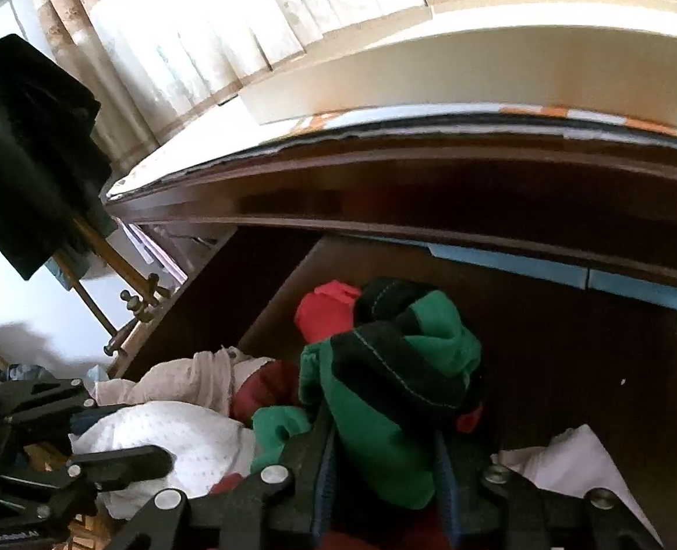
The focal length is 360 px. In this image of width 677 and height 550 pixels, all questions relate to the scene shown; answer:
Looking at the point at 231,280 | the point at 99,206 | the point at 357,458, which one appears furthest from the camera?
the point at 99,206

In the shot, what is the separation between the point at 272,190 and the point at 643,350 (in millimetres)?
233

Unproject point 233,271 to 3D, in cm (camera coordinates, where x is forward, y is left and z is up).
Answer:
(29.7, 9.1, 0.4)

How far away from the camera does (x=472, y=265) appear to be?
0.858 feet

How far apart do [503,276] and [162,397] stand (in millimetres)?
252

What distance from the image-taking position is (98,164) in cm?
101.5

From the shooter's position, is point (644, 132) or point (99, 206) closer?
point (644, 132)

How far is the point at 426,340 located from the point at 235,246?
235 mm

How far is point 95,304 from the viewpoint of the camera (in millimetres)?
1263

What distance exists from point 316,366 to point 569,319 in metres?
0.181

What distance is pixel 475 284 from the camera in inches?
9.81

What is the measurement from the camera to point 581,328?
0.186 meters

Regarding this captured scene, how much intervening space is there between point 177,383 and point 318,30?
2.557ft

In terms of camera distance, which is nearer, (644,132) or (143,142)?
(644,132)

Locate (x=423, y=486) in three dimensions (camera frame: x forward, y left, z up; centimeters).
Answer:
(9.0, -2.4, -6.2)

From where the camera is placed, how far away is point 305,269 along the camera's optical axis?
0.348m

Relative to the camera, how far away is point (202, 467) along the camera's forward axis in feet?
0.432

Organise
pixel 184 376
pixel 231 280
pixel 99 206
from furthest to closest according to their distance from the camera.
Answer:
1. pixel 99 206
2. pixel 231 280
3. pixel 184 376

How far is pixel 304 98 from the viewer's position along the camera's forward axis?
167mm

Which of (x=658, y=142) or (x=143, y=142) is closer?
(x=658, y=142)

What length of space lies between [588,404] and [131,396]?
0.293 m

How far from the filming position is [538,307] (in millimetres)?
212

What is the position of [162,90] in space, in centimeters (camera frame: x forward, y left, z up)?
(104.7, 64.8, 67.4)
